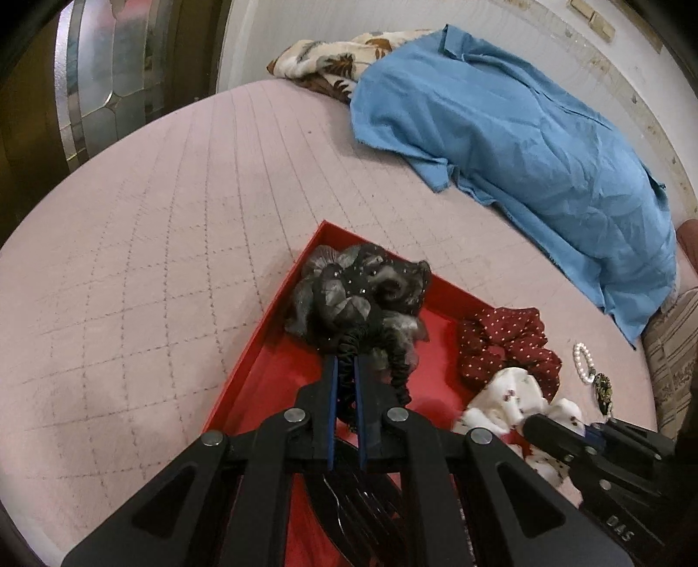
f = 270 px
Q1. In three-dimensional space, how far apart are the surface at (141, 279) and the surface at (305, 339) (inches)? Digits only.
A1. 5.3

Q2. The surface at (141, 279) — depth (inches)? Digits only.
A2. 6.2

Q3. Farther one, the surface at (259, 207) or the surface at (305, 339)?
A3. surface at (259, 207)

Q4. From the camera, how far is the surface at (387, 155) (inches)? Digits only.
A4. 15.1

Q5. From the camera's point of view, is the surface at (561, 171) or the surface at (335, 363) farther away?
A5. surface at (561, 171)

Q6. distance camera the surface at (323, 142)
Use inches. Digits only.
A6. 13.8

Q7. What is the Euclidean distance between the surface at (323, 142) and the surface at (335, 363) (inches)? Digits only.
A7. 13.7

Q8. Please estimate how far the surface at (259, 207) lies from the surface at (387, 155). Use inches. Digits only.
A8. 9.8

